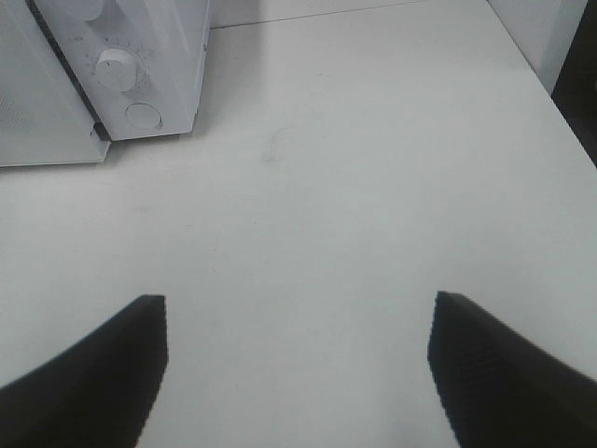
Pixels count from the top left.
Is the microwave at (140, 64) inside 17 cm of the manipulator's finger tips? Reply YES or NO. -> NO
